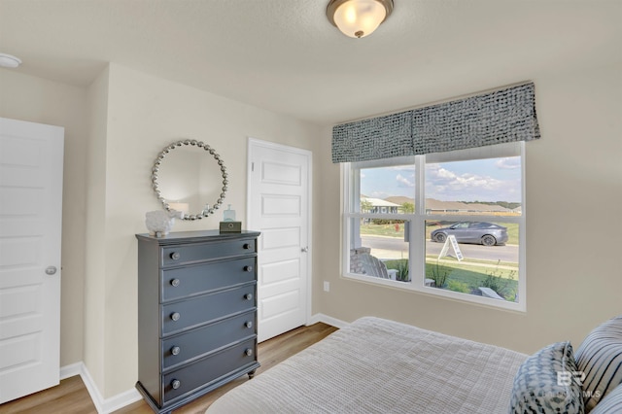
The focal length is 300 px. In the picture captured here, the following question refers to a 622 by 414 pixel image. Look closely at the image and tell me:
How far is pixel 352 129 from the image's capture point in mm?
3461

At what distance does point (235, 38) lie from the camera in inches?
70.8

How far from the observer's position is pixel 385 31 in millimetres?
1719

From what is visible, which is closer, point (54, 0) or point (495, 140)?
point (54, 0)

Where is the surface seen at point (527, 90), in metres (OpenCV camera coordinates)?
(1.68, -0.90, 2.35)

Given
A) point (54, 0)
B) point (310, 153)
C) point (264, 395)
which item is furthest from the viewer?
point (310, 153)

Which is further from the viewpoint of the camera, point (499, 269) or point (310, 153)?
point (310, 153)

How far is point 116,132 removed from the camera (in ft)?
7.06

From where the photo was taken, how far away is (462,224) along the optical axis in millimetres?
2816

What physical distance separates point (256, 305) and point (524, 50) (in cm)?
265

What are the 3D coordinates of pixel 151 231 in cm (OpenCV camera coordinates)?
(-113, 18, 214)

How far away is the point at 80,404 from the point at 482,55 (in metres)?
3.69

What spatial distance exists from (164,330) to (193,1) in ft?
6.38

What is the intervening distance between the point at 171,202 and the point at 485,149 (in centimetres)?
271

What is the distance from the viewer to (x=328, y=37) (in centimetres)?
178

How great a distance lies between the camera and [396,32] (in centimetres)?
173

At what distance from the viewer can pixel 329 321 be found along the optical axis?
369 cm

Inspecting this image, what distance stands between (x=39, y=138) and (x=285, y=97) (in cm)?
195

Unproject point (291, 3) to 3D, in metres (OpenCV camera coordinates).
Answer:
(-0.10, -1.00, 1.49)

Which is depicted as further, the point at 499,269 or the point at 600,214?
the point at 499,269

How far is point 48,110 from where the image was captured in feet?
7.93

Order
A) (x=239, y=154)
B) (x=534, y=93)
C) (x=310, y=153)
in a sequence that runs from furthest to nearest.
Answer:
(x=310, y=153) > (x=239, y=154) > (x=534, y=93)

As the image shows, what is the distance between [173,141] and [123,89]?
1.56 feet
